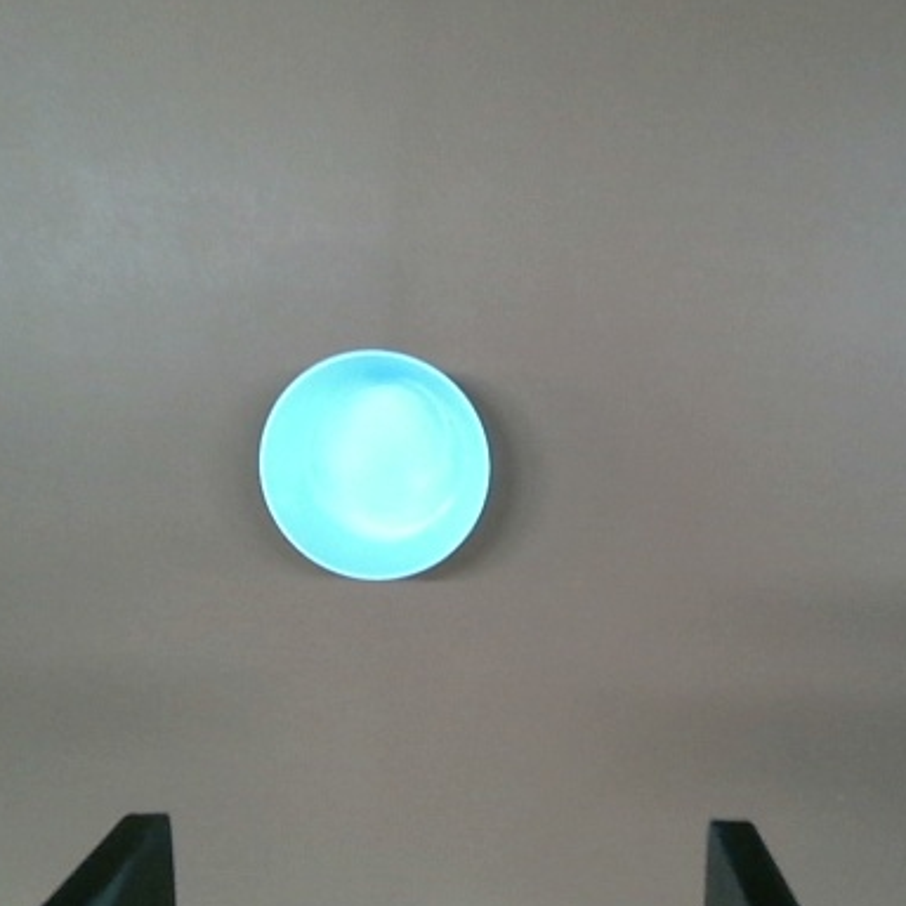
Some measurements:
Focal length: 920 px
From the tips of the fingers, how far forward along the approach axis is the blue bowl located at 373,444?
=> 0.357 m
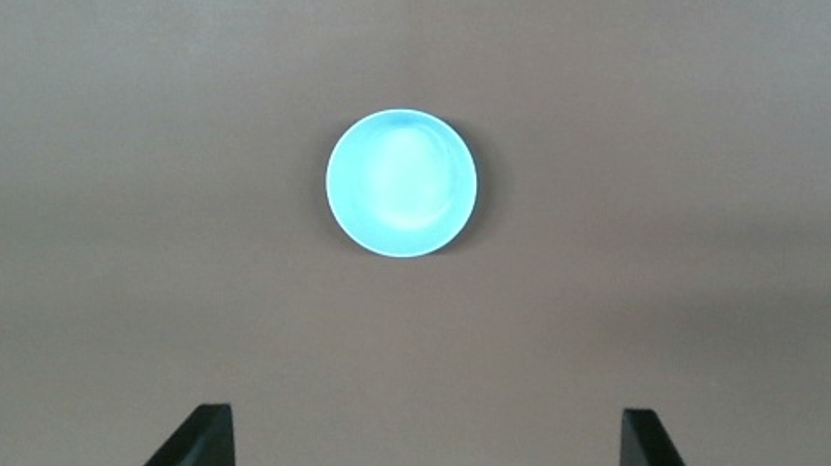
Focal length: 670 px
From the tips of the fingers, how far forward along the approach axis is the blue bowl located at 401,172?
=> 0.407 m
